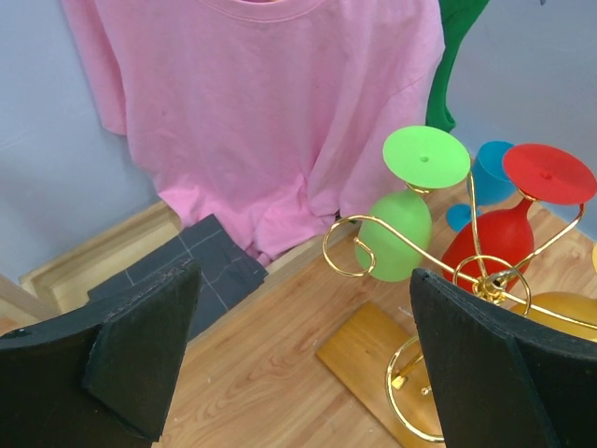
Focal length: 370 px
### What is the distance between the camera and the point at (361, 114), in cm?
About 42 cm

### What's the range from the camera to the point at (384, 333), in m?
About 0.55 m

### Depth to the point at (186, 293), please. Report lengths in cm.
About 14 cm

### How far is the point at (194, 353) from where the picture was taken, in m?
About 0.55 m

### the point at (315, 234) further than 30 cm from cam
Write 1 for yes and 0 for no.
1

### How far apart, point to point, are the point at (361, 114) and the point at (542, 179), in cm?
About 20 cm

